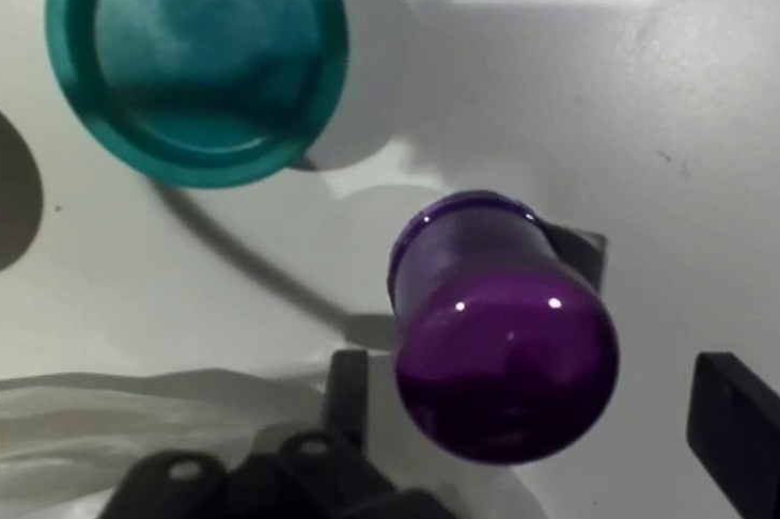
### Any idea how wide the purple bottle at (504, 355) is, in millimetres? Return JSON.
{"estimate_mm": 41}

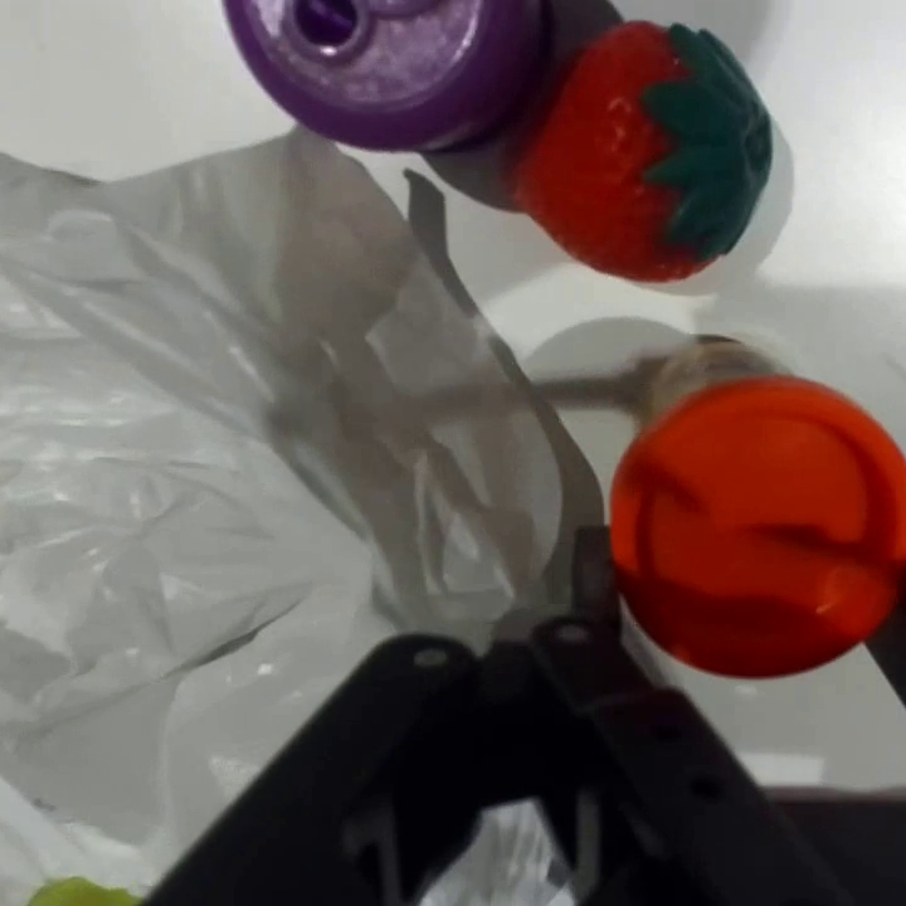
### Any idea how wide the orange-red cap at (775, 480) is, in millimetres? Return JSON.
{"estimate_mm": 49}

